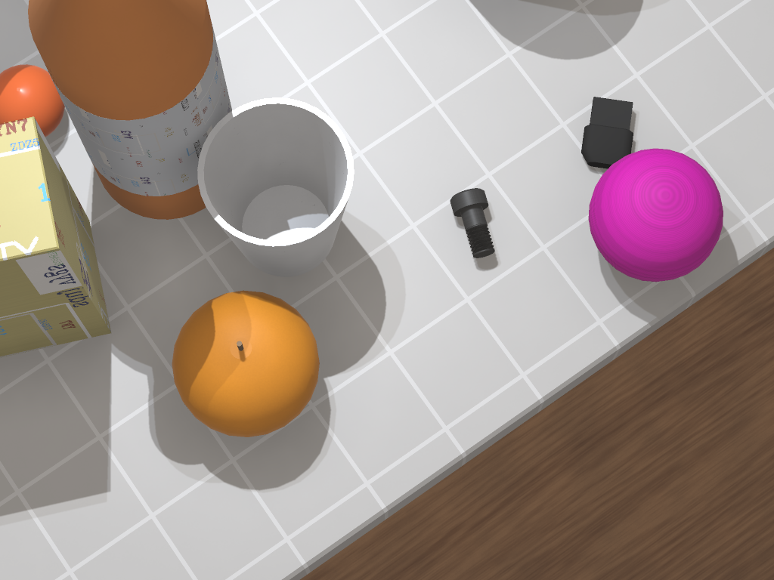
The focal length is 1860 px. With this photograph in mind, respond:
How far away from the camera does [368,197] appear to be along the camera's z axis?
38.15 inches

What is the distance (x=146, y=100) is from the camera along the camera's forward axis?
0.802 m

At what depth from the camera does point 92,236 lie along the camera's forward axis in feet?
3.162

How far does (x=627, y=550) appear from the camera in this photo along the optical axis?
1.649 m

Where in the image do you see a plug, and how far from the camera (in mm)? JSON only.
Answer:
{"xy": [608, 132], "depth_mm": 966}

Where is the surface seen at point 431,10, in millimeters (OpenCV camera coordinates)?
(24, -149, 996)

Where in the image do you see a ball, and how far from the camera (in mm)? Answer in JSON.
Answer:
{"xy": [655, 214], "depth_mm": 898}

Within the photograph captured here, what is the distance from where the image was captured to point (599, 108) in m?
0.972

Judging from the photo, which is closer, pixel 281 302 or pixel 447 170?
pixel 281 302

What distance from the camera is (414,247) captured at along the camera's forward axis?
0.962 m

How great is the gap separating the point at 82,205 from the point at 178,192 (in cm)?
6.9

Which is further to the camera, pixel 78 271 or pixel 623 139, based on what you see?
pixel 623 139

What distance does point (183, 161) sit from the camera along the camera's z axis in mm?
889

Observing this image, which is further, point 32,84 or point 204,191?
point 32,84

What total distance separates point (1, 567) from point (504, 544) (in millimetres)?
792

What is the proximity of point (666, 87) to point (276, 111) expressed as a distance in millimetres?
223

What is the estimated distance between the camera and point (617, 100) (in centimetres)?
97.3

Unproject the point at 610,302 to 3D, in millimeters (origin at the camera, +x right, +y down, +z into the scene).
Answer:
(115, 6, 955)
